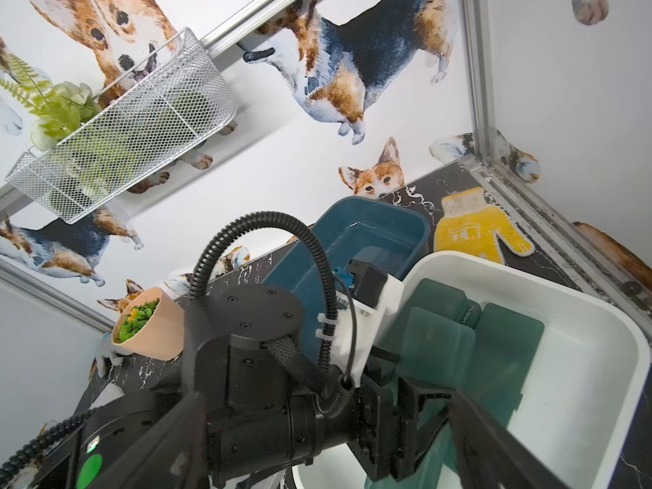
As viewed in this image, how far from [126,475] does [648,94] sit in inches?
19.11

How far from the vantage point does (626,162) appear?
1.126 ft

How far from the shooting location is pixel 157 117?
436 millimetres

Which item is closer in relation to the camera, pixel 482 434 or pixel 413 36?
pixel 482 434

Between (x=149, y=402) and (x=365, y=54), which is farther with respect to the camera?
(x=365, y=54)

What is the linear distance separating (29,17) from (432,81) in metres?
0.696

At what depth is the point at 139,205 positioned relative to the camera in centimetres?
67.4

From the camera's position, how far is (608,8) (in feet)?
0.972

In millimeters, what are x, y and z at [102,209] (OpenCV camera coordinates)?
(-532, -77, 670)

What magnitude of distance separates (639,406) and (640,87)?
0.308 metres

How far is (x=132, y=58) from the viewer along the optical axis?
492mm

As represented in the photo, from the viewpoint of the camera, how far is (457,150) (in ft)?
2.202

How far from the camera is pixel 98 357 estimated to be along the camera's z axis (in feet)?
2.778

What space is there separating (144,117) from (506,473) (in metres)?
0.542

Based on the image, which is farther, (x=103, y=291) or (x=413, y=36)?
(x=103, y=291)

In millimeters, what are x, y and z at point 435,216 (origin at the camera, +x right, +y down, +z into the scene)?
(219, -52, 560)

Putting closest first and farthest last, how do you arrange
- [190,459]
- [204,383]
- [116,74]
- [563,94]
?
[190,459]
[204,383]
[563,94]
[116,74]

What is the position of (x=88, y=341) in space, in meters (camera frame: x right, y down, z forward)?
(-0.714, 0.271, 0.843)

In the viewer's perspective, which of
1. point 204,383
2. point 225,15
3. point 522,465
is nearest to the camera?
point 522,465

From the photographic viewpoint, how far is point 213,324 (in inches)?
6.15

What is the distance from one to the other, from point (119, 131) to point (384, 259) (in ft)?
1.602

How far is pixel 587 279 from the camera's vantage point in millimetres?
386

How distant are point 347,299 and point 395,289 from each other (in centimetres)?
4.3
